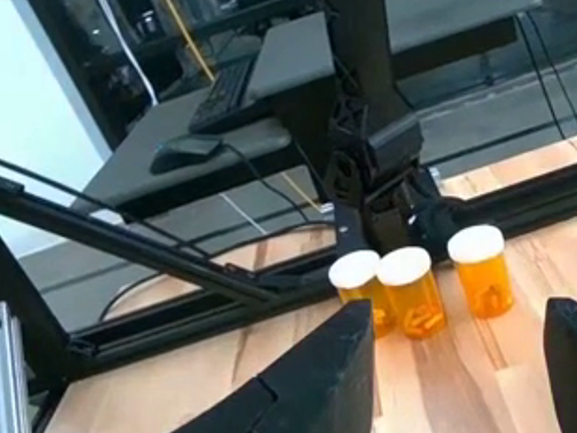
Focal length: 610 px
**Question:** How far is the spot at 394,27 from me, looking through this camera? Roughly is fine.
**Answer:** About 1.01 m.

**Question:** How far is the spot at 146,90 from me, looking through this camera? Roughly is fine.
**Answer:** About 3.79 m.

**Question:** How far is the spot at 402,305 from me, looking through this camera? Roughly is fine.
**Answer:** About 0.49 m.

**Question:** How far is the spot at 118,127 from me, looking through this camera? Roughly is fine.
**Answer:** About 3.89 m.

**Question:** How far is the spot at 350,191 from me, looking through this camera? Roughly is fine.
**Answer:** About 0.57 m.

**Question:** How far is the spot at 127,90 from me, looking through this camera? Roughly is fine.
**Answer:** About 3.79 m.

